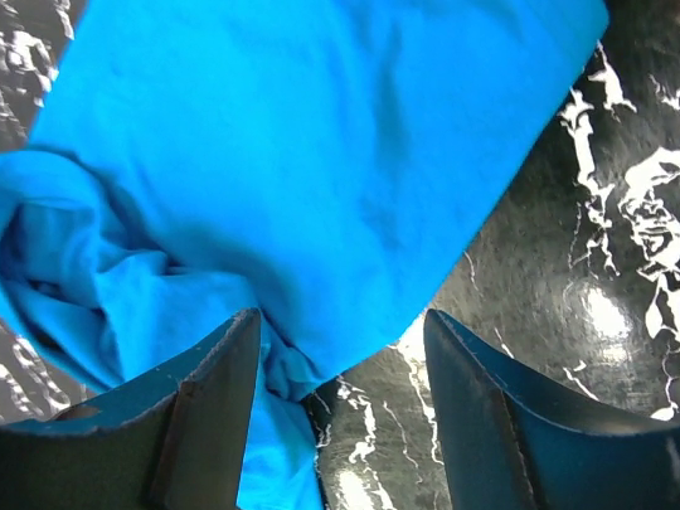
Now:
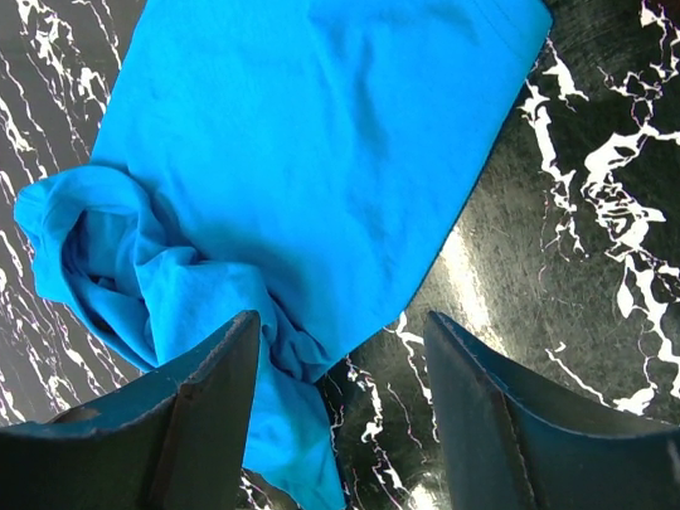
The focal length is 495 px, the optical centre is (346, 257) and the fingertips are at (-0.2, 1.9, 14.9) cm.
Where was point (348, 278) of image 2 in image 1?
[351, 291]
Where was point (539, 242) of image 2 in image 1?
[568, 258]
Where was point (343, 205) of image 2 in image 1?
[350, 211]
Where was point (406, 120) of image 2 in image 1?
[432, 119]
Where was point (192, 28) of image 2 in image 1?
out of view
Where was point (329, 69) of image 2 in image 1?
[347, 56]
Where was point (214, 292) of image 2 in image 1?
[196, 306]
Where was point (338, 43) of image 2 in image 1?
[359, 27]
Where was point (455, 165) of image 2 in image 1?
[485, 171]
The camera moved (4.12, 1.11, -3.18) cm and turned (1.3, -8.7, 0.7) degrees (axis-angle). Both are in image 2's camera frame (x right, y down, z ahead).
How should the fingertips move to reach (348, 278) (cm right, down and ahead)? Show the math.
Match in image 1: (351, 291)
Lens distortion: small
Without the rotation = (351, 291) rotated by (-1.3, 8.7, -0.7) degrees = (427, 302)
Shift in x = 427 - 348 = 79 px
Pixels from centre = 427 - 346 = 81 px
Depth = (focal length * move right - pixels from centre * move ahead) / shift = (495 * 4.12 - 81 * (-3.18)) / 79 = (2039.4 - (-257.58)) / 79 = 2296.98 / 79 = 29.1 cm
Right of the camera = (x - centre x) * depth / focal length = (348 - 346) * 29.1 / 495 = 0.1 cm
Down from the camera = (y - centre y) * depth / focal length = (278 - 257) * 29.1 / 495 = 1.2 cm
Offset = (right, down, depth) - fingertips = (0.1, 1.2, 29.1) - (-0.2, 1.9, 14.9) = (0.3, -0.7, 14.2) cm
Between the fingers? no
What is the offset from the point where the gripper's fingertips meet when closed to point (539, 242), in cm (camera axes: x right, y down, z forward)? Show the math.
Match in image 1: (568, 258)
Lens distortion: small
Without the rotation = (568, 258) rotated by (-1.3, 8.7, -0.7) degrees = (666, 266)
Shift in x = 666 - 539 = 127 px
Pixels from centre = 666 - 346 = 320 px
Depth = (focal length * move right - pixels from centre * move ahead) / shift = (495 * 4.12 - 320 * (-3.18)) / 127 = (2039.4 - (-1017.6)) / 127 = 3057 / 127 = 24.1 cm
Right of the camera = (x - centre x) * depth / focal length = (539 - 346) * 24.1 / 495 = 9.4 cm
Down from the camera = (y - centre y) * depth / focal length = (242 - 257) * 24.1 / 495 = -0.7 cm
Offset = (right, down, depth) - fingertips = (9.4, -0.7, 24.1) - (-0.2, 1.9, 14.9) = (9.6, -2.6, 9.2) cm
Between the fingers? no
